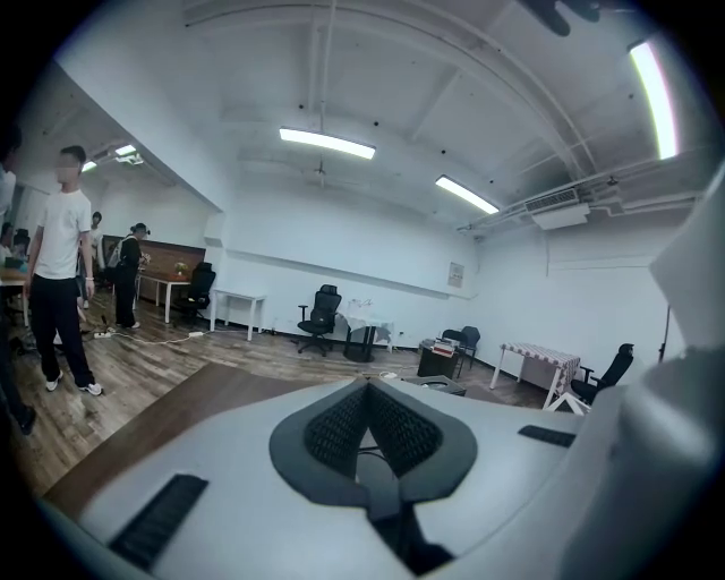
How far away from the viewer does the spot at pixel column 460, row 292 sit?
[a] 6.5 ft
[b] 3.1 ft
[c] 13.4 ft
[c] 13.4 ft
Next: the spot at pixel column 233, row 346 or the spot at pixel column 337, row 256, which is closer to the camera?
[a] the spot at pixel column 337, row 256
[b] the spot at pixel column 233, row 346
[b] the spot at pixel column 233, row 346
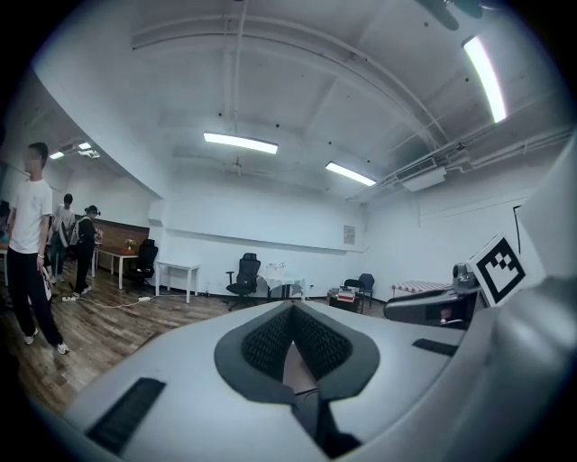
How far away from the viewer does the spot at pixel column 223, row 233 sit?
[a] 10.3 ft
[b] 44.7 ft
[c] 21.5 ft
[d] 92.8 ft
[a] 10.3 ft
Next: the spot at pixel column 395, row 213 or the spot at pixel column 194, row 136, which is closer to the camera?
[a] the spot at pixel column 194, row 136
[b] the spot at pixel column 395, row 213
[a] the spot at pixel column 194, row 136
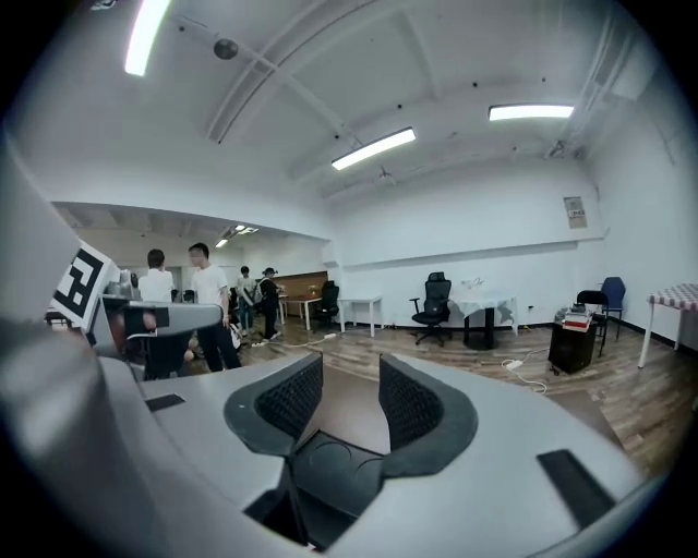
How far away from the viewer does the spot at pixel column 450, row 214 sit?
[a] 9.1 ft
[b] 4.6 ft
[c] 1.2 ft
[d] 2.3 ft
[a] 9.1 ft
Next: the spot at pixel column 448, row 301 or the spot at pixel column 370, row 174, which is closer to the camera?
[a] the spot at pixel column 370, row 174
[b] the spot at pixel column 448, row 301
[b] the spot at pixel column 448, row 301
